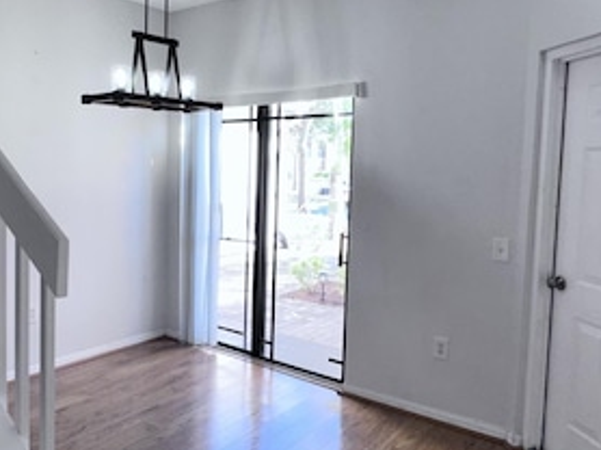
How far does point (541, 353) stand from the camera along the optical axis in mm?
3171

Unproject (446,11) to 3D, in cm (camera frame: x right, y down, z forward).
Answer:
(75, -116, 333)

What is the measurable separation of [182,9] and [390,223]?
230 centimetres

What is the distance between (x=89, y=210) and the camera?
3916 millimetres

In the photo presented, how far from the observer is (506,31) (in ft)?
10.4

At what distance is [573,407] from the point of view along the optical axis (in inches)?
119

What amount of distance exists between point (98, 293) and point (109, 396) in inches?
35.9

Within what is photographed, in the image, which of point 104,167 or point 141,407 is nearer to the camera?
point 141,407

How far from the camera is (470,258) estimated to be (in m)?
3.35

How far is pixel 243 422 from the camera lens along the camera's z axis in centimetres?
324

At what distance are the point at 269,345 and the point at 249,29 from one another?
2296mm

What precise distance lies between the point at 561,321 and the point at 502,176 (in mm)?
753

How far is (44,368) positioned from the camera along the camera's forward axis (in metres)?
1.50

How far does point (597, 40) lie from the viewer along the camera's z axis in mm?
2757

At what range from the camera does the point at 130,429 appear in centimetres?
299

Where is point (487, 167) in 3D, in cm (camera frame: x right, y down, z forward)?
(92, -31, 327)

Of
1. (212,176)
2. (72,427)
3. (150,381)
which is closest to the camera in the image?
(72,427)

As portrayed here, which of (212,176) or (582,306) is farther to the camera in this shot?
(212,176)

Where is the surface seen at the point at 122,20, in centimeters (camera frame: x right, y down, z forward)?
(-133, -151, 404)

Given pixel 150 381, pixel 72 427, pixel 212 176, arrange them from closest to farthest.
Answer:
pixel 72 427
pixel 150 381
pixel 212 176

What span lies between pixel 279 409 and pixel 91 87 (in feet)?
8.13

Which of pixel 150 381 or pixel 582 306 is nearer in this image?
pixel 582 306

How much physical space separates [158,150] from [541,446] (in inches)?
122
